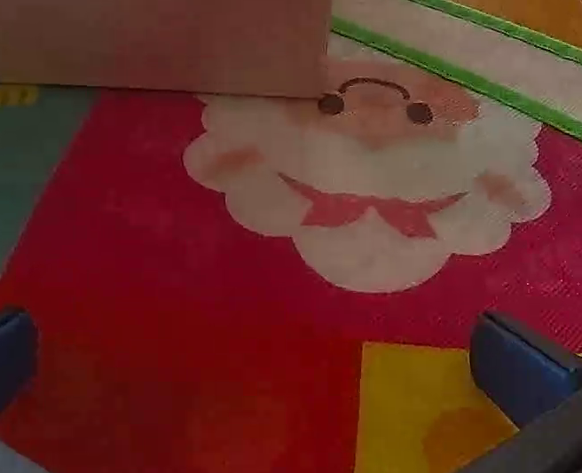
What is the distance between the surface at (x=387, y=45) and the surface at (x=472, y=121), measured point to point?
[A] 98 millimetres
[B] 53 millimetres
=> B
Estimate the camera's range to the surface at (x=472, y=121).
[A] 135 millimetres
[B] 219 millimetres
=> B
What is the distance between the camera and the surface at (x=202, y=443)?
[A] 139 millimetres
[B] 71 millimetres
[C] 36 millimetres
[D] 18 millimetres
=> A
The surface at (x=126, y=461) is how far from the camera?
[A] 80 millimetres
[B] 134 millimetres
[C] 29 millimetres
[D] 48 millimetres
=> B
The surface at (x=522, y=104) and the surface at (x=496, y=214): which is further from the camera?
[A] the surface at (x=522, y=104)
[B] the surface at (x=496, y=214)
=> A
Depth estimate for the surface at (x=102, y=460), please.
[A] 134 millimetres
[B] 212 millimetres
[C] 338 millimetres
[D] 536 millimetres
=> A
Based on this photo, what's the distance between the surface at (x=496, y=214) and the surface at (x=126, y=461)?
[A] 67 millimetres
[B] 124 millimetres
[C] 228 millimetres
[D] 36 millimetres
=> B
